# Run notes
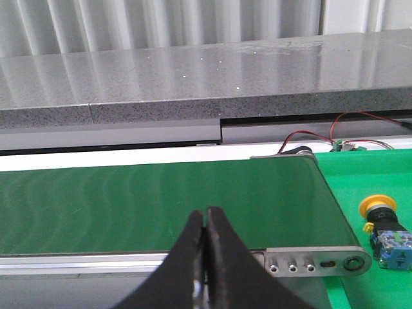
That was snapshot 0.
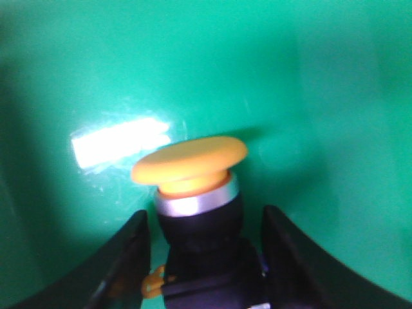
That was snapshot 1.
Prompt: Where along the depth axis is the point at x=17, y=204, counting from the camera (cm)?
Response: Approximately 12.5cm

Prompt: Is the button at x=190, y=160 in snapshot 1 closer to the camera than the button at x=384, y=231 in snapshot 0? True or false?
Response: True

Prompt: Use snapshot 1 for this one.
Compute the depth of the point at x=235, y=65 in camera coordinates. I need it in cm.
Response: Approximately 12.3cm

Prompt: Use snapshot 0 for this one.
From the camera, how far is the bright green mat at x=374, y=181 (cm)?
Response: Approximately 43.6cm

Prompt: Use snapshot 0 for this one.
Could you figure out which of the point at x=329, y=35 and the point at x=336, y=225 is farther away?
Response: The point at x=329, y=35

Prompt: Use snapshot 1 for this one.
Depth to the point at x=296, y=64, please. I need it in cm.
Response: Approximately 12.2cm

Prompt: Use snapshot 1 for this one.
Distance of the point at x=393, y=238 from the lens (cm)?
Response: Approximately 12.9cm

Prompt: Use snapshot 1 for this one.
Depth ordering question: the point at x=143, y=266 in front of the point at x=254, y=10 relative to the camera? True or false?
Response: True

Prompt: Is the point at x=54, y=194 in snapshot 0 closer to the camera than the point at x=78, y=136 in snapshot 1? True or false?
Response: False

